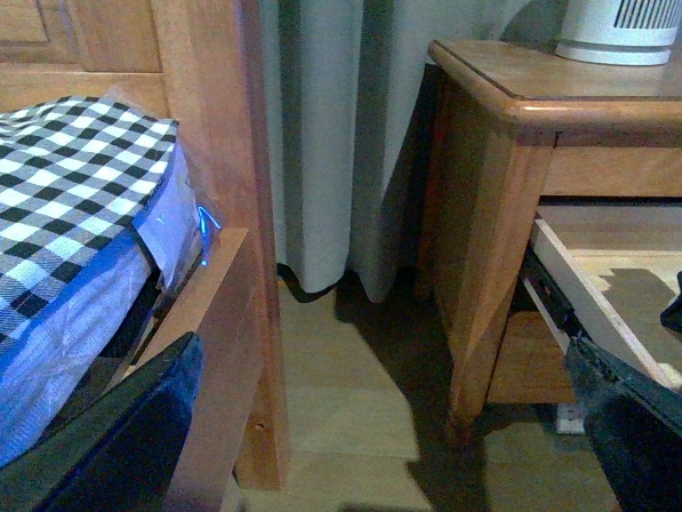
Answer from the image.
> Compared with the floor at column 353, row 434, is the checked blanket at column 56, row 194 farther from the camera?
no
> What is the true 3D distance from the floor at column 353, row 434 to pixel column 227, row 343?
40.4 centimeters
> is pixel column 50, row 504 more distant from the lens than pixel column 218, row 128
no
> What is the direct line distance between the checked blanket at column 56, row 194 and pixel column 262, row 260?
20.1 centimeters
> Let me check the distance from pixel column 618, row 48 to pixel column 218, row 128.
48.4 centimeters
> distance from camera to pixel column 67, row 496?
6.1 centimeters
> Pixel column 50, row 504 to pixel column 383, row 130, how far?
73.4 centimeters
